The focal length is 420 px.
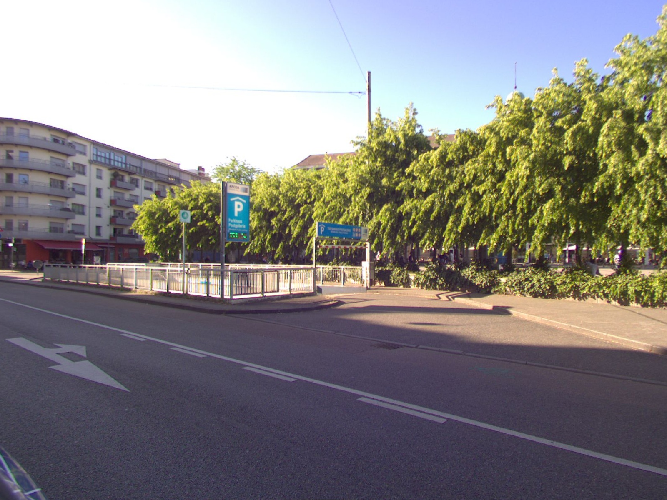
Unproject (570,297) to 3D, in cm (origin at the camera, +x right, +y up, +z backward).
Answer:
(777, -151, -1375)

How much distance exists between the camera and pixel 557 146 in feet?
43.3

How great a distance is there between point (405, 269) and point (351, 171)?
5729 millimetres

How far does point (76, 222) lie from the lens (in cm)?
5801

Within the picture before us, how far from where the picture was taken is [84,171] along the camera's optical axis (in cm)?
5967

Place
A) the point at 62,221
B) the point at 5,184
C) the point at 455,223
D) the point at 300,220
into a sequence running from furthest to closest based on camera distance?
1. the point at 62,221
2. the point at 5,184
3. the point at 300,220
4. the point at 455,223

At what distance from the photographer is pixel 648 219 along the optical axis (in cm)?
1118

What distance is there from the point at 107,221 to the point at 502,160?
6345cm

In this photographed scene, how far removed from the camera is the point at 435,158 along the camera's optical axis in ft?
56.4

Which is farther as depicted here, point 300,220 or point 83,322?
point 300,220

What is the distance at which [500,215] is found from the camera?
591 inches

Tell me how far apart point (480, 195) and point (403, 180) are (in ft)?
13.6

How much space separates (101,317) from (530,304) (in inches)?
484

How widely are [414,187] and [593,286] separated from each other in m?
8.39

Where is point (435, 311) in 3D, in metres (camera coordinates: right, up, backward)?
(2.97, -1.74, -12.21)

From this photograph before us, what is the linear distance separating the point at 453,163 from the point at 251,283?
384 inches

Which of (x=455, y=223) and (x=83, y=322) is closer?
(x=83, y=322)

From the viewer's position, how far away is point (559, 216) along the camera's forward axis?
1239 centimetres

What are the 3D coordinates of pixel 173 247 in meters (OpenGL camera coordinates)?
(-13.51, 0.19, -35.03)

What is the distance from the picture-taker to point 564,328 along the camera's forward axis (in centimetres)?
927

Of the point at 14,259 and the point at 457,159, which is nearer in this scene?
the point at 457,159

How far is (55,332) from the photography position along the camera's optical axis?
8.56m

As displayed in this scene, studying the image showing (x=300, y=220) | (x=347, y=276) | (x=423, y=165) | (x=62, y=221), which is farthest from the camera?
(x=62, y=221)
